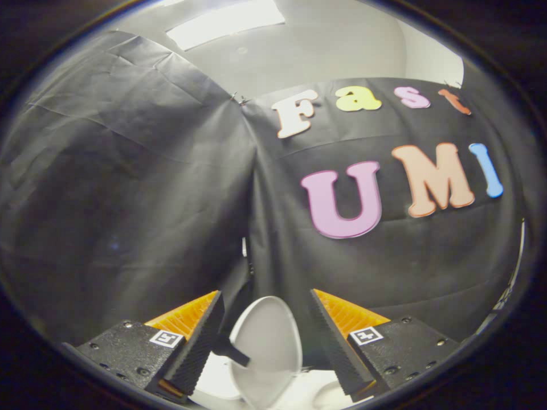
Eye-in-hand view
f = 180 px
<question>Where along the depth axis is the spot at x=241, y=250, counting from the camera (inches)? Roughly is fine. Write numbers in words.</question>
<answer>twenty-six inches</answer>
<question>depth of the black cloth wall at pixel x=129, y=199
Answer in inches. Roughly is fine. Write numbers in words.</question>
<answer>thirteen inches</answer>
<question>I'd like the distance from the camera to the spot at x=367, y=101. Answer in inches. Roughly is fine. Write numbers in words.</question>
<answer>thirty inches</answer>
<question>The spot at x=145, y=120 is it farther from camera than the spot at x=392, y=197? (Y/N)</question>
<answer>N</answer>
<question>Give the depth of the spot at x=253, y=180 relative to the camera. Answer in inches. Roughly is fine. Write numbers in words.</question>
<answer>thirty-one inches</answer>
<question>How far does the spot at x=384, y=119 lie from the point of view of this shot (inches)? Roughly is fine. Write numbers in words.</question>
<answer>twenty-seven inches</answer>
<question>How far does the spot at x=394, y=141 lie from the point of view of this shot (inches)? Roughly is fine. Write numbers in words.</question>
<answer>twenty-five inches</answer>
